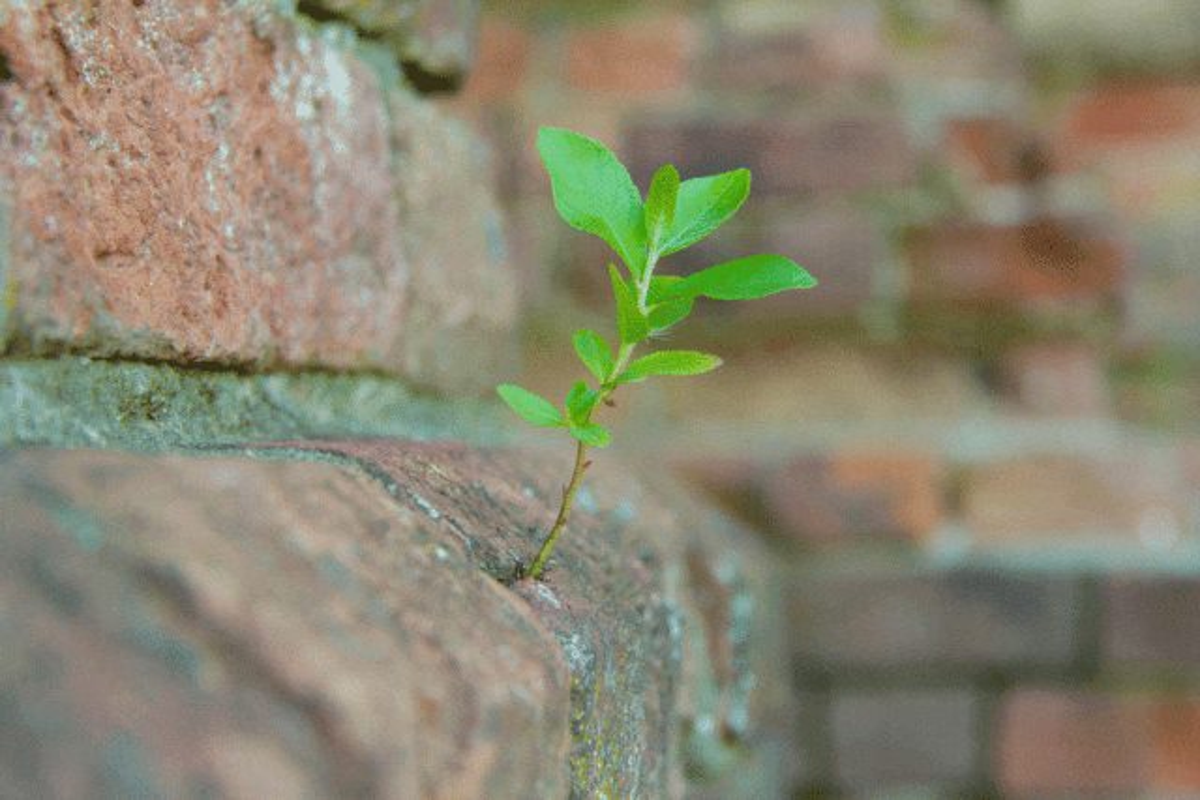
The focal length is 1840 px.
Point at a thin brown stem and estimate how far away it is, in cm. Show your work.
Position in the image: (561, 512)
Edges: (535, 579), (585, 444)
Apparent size = sqrt((585 - 535)^2 + (579 - 444)^2) = 144 px
Real size: about 3.7 cm
Distance = focal length * real size / apparent size = 1840 * 3.7 / 144 = 47.3 cm
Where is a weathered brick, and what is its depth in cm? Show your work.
Position in the image: (780, 152)
Edges: (623, 148), (912, 156)
Apparent size = sqrt((912 - 623)^2 + (156 - 148)^2) = 289 px
Real size: about 16.9 cm
Distance = focal length * real size / apparent size = 1840 * 16.9 / 289 = 107.6 cm
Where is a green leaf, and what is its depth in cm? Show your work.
Position in the image: (743, 280)
Edges: (664, 289), (814, 278)
Apparent size = sqrt((814 - 664)^2 + (289 - 278)^2) = 150 px
Real size: about 3.8 cm
Distance = focal length * real size / apparent size = 1840 * 3.8 / 150 = 46.6 cm
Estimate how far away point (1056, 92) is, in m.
1.137
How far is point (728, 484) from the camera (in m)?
1.079
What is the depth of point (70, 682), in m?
0.350
